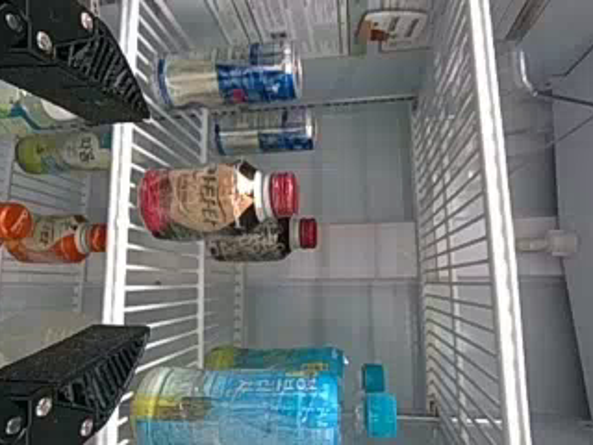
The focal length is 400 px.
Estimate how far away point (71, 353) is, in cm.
13.5
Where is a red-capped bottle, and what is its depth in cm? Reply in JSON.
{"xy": [217, 199], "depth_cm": 31.7}
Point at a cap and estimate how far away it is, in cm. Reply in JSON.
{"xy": [382, 403], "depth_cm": 30.7}
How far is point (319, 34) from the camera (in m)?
0.46
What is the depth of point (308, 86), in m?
0.58
